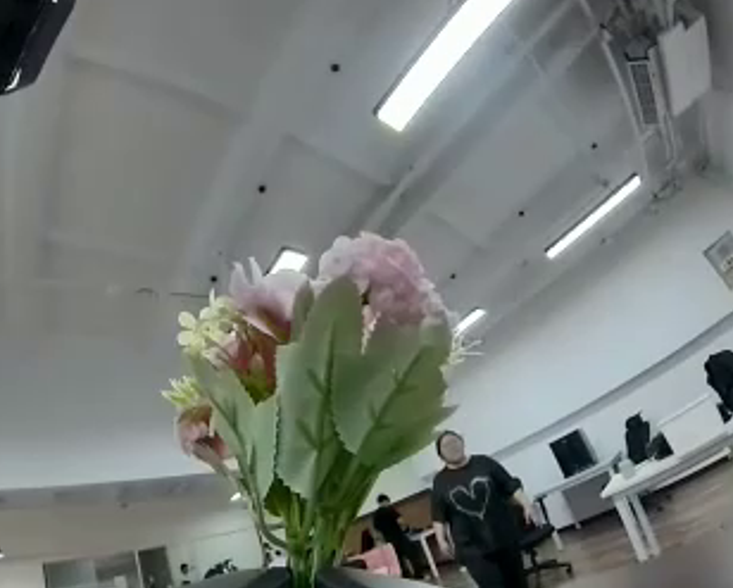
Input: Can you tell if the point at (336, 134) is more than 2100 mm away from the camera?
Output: yes
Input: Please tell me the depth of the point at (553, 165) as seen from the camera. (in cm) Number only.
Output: 359
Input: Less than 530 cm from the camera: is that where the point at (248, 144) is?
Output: yes
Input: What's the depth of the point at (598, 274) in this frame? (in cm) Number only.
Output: 442
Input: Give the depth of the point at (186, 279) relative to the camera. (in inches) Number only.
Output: 124
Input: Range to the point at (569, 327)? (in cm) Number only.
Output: 454
